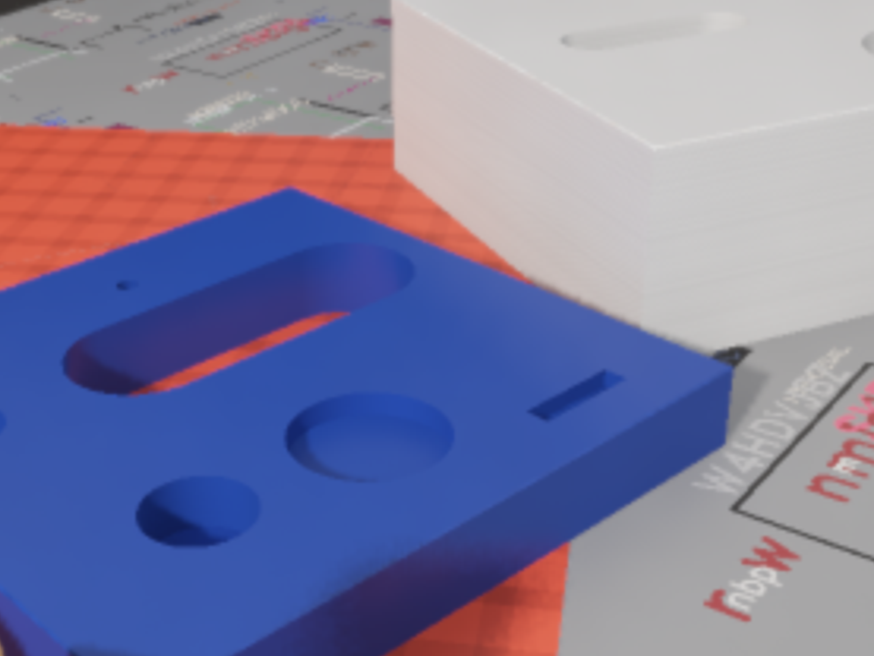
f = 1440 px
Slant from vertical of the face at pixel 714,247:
0°
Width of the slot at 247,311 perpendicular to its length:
3.4 cm
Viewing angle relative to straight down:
62°
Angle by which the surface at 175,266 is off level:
0°
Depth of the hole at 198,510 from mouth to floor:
1.2 cm
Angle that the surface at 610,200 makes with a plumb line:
0°
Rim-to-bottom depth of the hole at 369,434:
0.5 cm
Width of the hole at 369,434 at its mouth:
3.3 cm
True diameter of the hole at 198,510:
2.3 cm
